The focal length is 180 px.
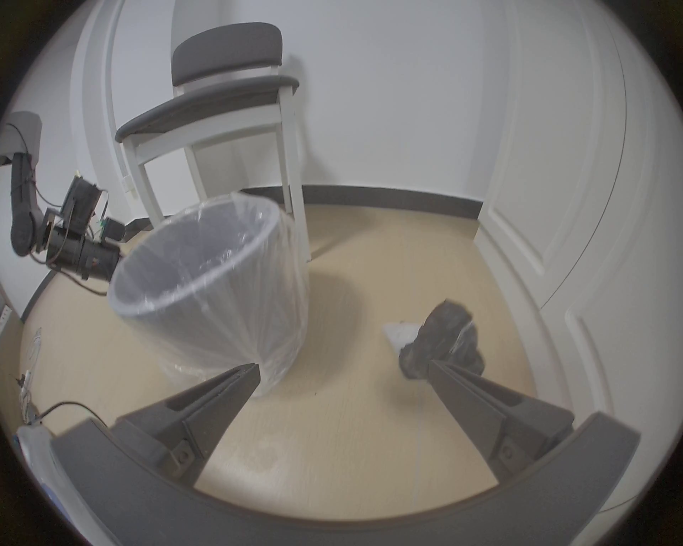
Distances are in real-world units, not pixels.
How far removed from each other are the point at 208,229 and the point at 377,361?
366 millimetres

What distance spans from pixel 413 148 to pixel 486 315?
0.639 m

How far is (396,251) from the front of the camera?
21.58 inches

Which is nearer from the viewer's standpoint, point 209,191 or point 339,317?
point 339,317

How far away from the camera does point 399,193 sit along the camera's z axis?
28.99 inches

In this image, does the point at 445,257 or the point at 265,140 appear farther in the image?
the point at 265,140

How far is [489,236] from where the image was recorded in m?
0.480

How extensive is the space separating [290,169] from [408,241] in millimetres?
424

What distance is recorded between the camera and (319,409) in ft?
0.811

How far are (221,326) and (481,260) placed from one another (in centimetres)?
67.6

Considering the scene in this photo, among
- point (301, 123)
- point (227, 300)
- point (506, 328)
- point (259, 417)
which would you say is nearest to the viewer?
point (227, 300)

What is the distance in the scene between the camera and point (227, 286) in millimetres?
130

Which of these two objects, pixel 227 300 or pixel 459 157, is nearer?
pixel 227 300

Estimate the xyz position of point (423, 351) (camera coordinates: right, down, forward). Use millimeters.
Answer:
(102, 95, 207)

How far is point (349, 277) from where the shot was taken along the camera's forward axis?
470 mm

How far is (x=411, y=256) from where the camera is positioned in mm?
529

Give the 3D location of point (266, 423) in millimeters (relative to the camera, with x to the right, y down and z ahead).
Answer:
(-117, 234, 225)

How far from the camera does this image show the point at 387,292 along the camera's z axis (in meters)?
0.426

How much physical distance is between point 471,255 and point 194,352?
70.1cm

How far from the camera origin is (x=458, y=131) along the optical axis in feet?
1.696

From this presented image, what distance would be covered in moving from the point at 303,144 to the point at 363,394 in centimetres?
86.4

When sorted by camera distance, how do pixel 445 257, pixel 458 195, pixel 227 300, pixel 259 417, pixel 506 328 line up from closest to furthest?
pixel 227 300
pixel 259 417
pixel 506 328
pixel 445 257
pixel 458 195

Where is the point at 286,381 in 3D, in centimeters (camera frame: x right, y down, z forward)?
(-9.4, 18.3, 28.0)
